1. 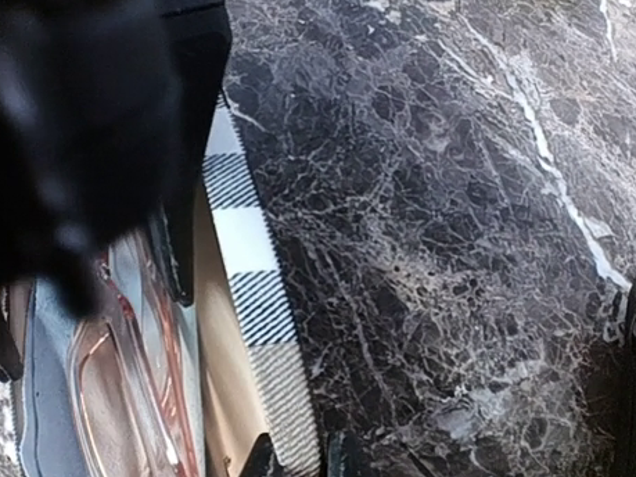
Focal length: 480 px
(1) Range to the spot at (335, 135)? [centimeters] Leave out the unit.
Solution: 19.3
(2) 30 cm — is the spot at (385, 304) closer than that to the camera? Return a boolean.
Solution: true
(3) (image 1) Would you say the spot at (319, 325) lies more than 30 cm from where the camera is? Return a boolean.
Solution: false
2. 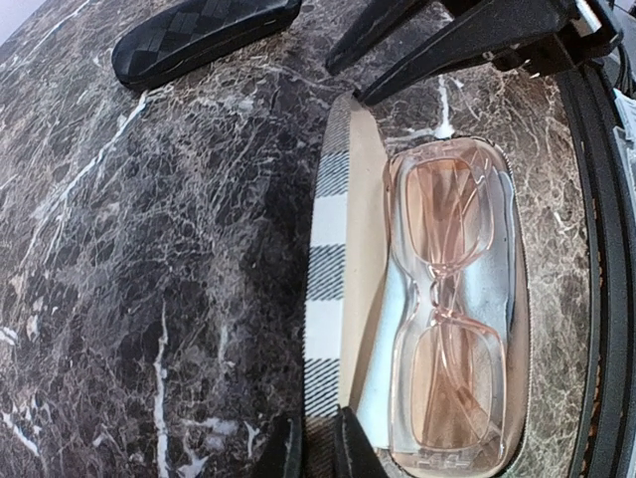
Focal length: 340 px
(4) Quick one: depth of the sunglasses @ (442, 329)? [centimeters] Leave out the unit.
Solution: 11.8
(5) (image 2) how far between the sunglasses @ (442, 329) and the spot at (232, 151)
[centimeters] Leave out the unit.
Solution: 15.4
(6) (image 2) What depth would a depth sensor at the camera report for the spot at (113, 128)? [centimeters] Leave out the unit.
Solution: 21.3
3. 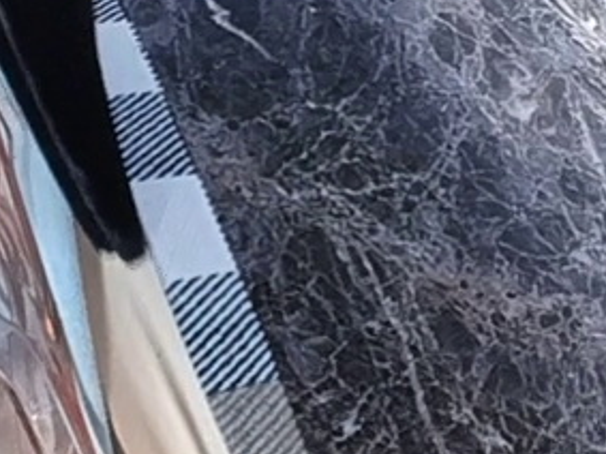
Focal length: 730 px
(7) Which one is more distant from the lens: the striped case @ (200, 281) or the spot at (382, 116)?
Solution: spot at (382, 116)
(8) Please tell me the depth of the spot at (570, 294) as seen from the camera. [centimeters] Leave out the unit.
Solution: 18.1
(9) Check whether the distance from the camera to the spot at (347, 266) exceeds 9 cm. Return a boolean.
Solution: true
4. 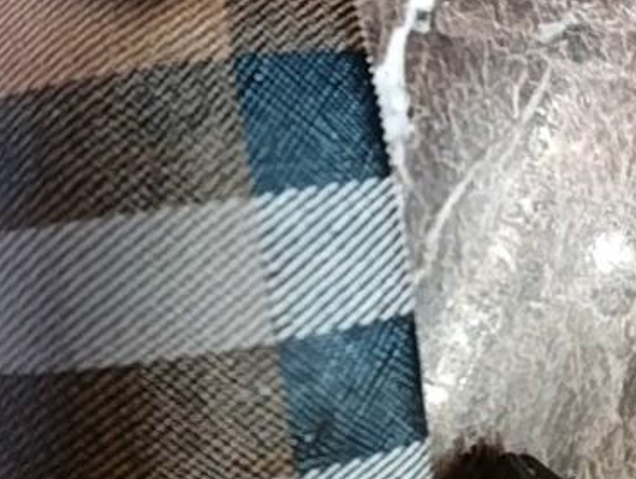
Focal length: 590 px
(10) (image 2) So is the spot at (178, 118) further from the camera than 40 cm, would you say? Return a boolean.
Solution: false
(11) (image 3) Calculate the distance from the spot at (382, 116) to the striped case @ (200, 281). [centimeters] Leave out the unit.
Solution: 11.1
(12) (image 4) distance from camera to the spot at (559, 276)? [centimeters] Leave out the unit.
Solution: 10.6
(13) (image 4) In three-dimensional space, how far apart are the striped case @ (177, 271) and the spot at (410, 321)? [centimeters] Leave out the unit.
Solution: 2.9
